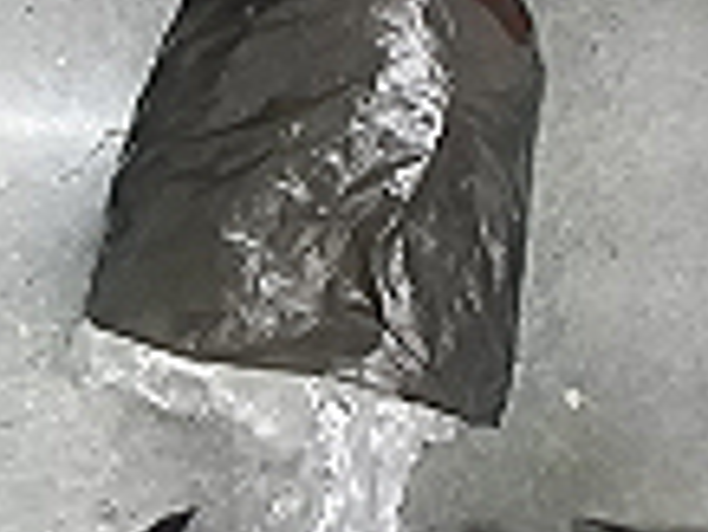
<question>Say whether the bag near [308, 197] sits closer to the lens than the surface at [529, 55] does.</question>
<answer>yes</answer>
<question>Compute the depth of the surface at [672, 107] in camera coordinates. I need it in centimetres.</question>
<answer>82.7 centimetres</answer>
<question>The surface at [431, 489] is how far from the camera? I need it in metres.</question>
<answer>0.584 metres</answer>
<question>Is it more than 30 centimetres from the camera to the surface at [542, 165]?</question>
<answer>yes</answer>
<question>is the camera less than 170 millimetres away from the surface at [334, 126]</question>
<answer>no</answer>
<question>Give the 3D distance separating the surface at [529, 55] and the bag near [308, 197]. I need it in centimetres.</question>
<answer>17.0 centimetres</answer>
